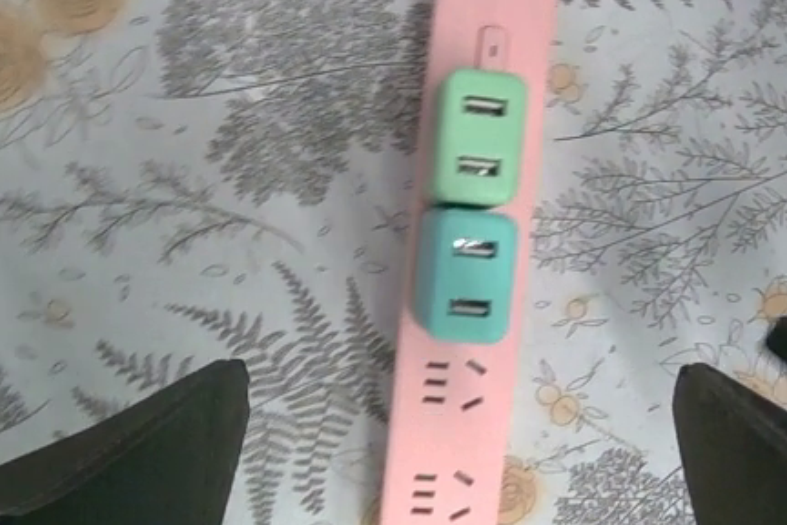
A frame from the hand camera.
[request] To get the teal plug near (463, 277) to the pink power strip near (459, 434), which way does it have to go in the frame: down or up?
Options: down | up
[reply] down
[request] With respect to the pink power strip near (459, 434), does the light green plug near (485, 139) appear down or up in the frame?
Options: up | down
[reply] up
